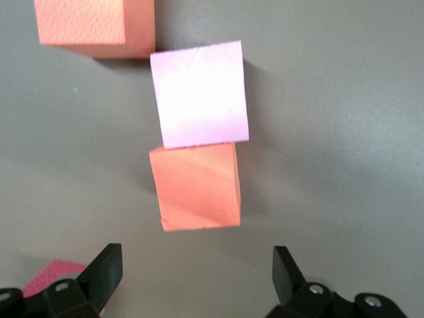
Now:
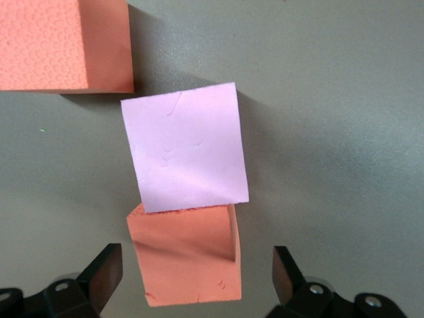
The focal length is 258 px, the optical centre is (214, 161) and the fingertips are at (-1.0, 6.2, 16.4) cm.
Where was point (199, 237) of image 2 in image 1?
[207, 170]
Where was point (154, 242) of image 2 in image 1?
[170, 174]
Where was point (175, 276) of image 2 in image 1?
[186, 204]
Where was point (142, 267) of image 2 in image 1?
[160, 195]
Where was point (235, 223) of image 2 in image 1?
[236, 161]
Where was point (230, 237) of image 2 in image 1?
[233, 171]
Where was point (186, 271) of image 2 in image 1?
[195, 199]
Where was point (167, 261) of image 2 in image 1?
[180, 190]
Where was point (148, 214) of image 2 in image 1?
[167, 150]
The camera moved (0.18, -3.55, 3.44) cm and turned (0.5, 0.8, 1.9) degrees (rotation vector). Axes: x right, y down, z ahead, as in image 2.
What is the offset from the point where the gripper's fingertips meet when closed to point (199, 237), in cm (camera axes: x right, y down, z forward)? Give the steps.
Match in image 1: (207, 170)
Lens distortion: small
Without the rotation = (207, 170) rotated by (-0.5, -0.8, -1.9) degrees = (204, 173)
Disparity in y = 173 − 237 = -64 px
Pixels from centre = 173 − 161 = 12 px
Depth = (focal length × move down − pixels from centre × move ahead) ÷ disparity = (258 × (-3.55) − 12 × 3.44) ÷ (-64) = (-915.9 − 41.28) ÷ (-64) = -957.18 ÷ (-64) = 15.0 cm
Right of the camera = (x − centre x) × depth ÷ focal length = (199 − 214) × 15.0 ÷ 258 = -0.9 cm
Down from the camera = (y − centre y) × depth ÷ focal length = (237 − 161) × 15.0 ÷ 258 = 4.4 cm
From the fingertips = (right, down, depth) − fingertips = (-0.9, 4.4, 15.0) − (-1.0, 6.2, 16.4) = (0.1, -1.8, -1.4) cm
Would closing now pinch that exact spot? no
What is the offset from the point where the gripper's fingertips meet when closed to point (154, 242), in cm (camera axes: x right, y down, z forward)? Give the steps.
Match in image 1: (170, 174)
Lens distortion: small
Without the rotation = (170, 174) rotated by (-0.5, -0.8, -1.9) degrees = (167, 178)
Disparity in y = 178 − 242 = -64 px
Pixels from centre = 178 − 161 = 17 px
Depth = (focal length × move down − pixels from centre × move ahead) ÷ disparity = (258 × (-3.55) − 17 × 3.44) ÷ (-64) = (-915.9 − 58.48) ÷ (-64) = -974.38 ÷ (-64) = 15.2 cm
Right of the camera = (x − centre x) × depth ÷ focal length = (154 − 214) × 15.2 ÷ 258 = -3.5 cm
Down from the camera = (y − centre y) × depth ÷ focal length = (242 − 161) × 15.2 ÷ 258 = 4.8 cm
From the fingertips = (right, down, depth) − fingertips = (-3.5, 4.8, 15.2) − (-1.0, 6.2, 16.4) = (-2.5, -1.4, -1.2) cm
Would closing now pinch that exact spot? maybe
